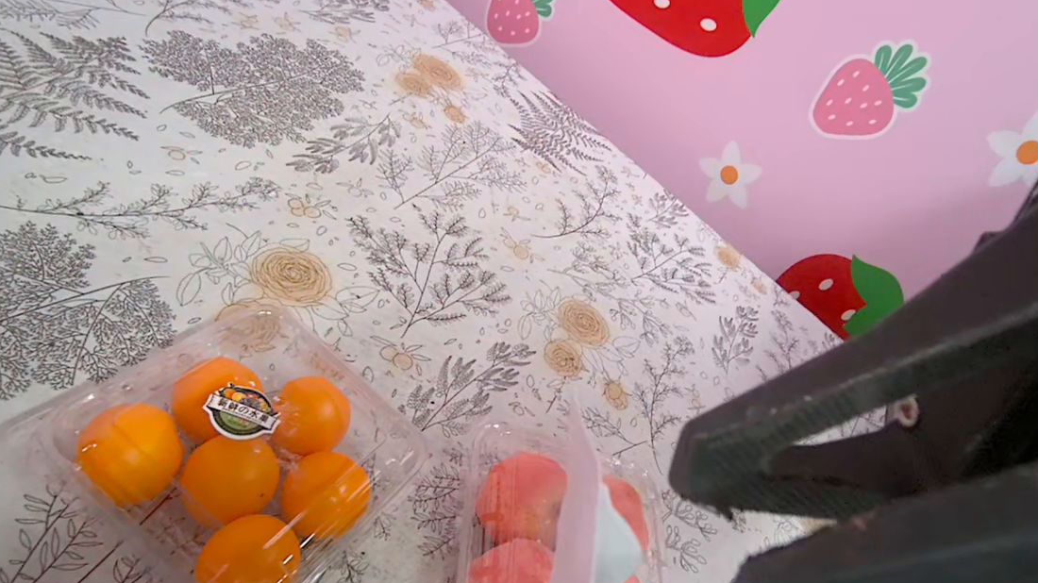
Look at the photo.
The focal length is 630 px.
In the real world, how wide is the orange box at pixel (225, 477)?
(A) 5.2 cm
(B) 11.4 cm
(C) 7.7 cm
(B)
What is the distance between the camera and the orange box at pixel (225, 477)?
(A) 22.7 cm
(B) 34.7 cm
(A)
